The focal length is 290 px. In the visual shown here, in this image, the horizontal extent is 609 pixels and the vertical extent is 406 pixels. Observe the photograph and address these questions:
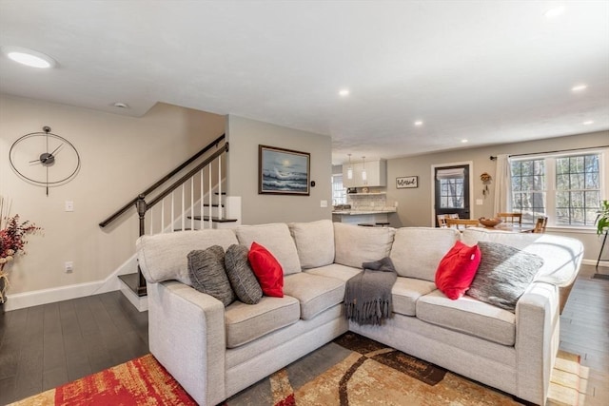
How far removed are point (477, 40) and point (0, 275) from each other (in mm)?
4839

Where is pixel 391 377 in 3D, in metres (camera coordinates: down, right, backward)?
(1.16, 0.58, -1.91)

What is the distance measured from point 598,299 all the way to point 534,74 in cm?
270

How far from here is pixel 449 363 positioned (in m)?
1.94

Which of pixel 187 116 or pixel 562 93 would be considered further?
pixel 187 116

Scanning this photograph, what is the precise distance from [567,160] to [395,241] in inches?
192

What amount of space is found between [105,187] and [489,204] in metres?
7.05

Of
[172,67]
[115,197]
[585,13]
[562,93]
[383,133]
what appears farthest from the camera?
[383,133]

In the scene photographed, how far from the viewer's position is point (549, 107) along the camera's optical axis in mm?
3643

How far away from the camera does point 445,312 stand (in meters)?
1.95

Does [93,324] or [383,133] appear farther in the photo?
[383,133]

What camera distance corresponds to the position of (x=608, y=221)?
4.63 meters

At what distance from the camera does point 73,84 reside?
2.83m

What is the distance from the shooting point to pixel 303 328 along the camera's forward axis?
211 cm

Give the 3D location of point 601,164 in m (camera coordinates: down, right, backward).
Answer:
(-0.68, 5.15, -5.00)

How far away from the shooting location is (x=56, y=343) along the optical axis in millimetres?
2385

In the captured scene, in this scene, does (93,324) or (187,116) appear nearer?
(93,324)

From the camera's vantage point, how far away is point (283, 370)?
1997 millimetres

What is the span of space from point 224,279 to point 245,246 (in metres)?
0.52

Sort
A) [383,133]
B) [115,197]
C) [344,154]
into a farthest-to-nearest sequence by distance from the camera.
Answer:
[344,154] → [383,133] → [115,197]

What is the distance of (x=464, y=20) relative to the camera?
185 cm

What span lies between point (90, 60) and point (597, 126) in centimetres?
685

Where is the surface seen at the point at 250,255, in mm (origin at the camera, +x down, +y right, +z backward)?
(388, -399, -2139)
